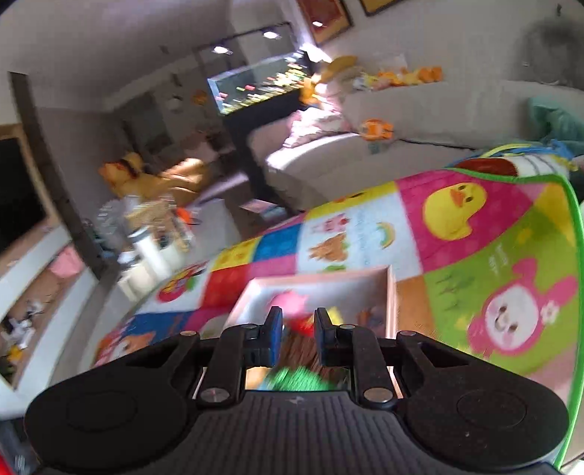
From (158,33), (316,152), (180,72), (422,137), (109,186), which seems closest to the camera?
(422,137)

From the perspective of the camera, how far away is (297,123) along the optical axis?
202.1cm

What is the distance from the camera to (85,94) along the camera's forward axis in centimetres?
341.4

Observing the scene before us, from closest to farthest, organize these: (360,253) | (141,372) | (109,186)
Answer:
(141,372)
(360,253)
(109,186)

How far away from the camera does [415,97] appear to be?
1112 mm

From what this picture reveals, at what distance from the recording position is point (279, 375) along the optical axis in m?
0.249

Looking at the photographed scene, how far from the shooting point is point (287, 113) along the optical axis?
2.212 metres

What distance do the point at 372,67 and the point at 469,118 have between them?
3.356 feet

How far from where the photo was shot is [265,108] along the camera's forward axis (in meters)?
2.198

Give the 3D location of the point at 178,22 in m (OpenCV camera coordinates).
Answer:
(-1.682, -3.196, 2.916)

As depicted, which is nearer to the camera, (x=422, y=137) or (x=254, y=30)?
(x=422, y=137)

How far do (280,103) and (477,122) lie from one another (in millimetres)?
1755

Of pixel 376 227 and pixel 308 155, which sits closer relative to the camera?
pixel 376 227

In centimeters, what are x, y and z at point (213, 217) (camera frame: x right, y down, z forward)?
(-38.2, -9.8, 131.9)

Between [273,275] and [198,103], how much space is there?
17.473 ft

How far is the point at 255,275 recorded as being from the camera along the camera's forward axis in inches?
19.33

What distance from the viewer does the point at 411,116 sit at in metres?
1.189

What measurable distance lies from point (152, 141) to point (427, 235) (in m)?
5.605

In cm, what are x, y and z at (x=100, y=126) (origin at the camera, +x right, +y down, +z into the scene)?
(-341.5, -201.8, 379.4)

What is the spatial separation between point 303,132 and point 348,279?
5.708ft

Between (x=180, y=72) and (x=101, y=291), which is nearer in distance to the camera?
(x=101, y=291)

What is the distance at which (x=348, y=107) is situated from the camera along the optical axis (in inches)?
68.22

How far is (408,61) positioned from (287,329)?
160.8 cm
